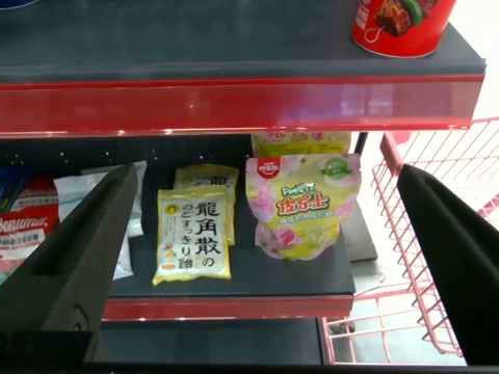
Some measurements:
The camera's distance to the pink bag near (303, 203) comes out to fifty-four centimetres.
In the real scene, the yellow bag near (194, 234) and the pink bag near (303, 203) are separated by twenty-two centimetres, point to point.
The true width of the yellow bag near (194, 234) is fourteen centimetres.
